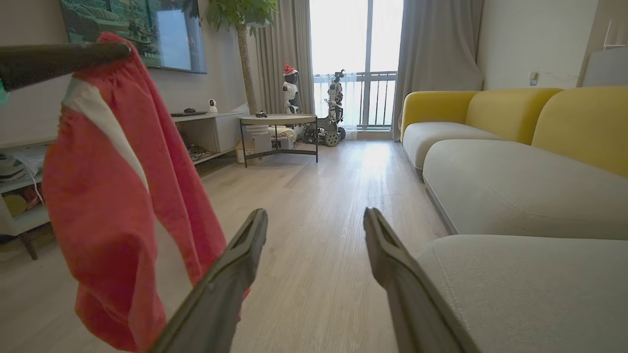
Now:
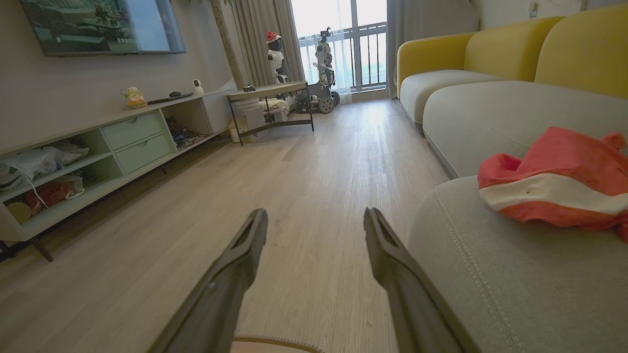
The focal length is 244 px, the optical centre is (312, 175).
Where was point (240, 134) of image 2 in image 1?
[246, 156]
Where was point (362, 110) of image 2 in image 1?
[366, 148]
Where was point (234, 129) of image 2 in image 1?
[241, 150]
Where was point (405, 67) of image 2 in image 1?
[410, 114]
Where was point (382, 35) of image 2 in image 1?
[392, 82]
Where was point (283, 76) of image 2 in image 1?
[295, 107]
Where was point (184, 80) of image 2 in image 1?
[200, 98]
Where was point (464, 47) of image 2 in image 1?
[467, 104]
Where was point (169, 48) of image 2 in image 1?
[190, 67]
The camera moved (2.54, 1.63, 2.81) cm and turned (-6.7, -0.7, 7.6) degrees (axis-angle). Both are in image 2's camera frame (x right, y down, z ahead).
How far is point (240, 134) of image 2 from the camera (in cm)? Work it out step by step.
In image 1: (246, 156)
Lens distortion: small
With the camera's turn undone = (246, 156) rotated by (6.7, 0.7, -7.6) degrees = (244, 136)
Parallax in x = 244 - 240 = 4 px, too small to triangulate
Depth by eye ~ 237.7 cm
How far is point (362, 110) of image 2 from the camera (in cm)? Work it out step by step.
In image 1: (366, 148)
Lens distortion: small
With the camera's turn undone = (366, 148) rotated by (6.7, 0.7, -7.6) degrees = (364, 111)
Parallax in x = 364 - 362 = 2 px, too small to triangulate
Depth by eye ~ 298.8 cm
